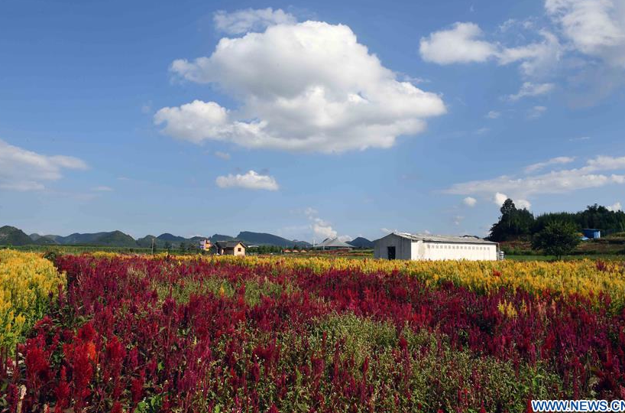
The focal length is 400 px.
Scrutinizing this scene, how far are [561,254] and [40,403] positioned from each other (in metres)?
60.7

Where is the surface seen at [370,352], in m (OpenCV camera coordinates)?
(0.61, 1.55, 4.27)

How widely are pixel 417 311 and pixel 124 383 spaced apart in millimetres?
4713

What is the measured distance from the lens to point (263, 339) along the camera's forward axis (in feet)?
14.4

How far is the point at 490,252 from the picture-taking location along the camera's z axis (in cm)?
4027

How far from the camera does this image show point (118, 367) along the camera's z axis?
2.80m

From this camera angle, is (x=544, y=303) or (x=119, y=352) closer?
(x=119, y=352)

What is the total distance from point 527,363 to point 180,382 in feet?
10.9

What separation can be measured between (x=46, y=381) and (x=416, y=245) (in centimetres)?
3369

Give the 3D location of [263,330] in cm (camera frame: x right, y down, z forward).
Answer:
(-56, 140, 458)

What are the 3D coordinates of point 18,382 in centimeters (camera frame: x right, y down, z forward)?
(-217, 130, 297)

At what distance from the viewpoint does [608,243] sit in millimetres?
70611

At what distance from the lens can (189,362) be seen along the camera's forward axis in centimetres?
318

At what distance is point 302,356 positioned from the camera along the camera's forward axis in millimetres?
4094

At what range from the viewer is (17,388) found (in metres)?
2.41

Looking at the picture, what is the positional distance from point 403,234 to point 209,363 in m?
34.7

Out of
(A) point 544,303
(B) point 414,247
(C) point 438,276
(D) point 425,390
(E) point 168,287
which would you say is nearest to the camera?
(D) point 425,390

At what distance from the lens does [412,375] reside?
150 inches

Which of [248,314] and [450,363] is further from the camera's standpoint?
[248,314]

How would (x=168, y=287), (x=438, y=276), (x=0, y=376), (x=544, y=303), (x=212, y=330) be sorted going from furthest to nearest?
(x=438, y=276), (x=168, y=287), (x=544, y=303), (x=212, y=330), (x=0, y=376)

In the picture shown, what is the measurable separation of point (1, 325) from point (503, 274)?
10117 millimetres

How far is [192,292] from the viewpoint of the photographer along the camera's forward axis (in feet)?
23.7
